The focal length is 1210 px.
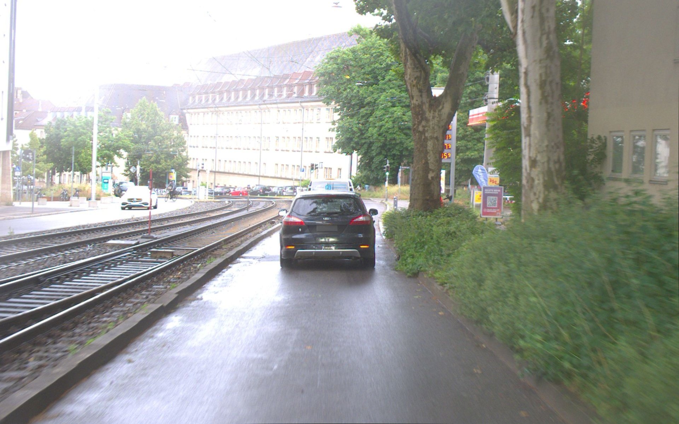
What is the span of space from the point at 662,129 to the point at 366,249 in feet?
34.1

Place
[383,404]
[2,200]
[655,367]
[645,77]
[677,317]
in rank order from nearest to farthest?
[655,367] → [677,317] → [383,404] → [645,77] → [2,200]

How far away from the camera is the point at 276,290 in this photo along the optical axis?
1832cm

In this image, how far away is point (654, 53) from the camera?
2954 cm

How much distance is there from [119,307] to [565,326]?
8.50m

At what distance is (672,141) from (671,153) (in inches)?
11.2

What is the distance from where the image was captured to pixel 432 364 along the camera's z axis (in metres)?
10.8

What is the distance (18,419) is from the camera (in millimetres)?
7449

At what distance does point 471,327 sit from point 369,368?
3.40 metres

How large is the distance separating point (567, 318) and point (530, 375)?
2.88 ft

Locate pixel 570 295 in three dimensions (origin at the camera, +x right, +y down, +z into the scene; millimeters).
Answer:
(1626, 608, 8424)

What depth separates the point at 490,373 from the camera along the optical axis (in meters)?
10.2

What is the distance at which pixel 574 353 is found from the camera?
8024 millimetres

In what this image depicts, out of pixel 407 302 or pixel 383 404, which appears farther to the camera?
pixel 407 302

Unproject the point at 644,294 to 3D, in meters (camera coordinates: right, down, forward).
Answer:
(1.70, 0.48, 6.70)

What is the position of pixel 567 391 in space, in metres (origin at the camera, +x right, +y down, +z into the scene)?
(1.62, 1.28, 8.52)

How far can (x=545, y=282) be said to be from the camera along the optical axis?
974 centimetres

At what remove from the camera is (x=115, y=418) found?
26.4 feet

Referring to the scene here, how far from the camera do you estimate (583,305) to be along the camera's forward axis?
26.8ft

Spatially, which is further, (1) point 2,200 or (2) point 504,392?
(1) point 2,200

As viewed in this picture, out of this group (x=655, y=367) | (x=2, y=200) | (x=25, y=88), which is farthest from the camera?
(x=25, y=88)

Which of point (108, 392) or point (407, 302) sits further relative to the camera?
point (407, 302)

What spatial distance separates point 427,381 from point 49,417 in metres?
3.03
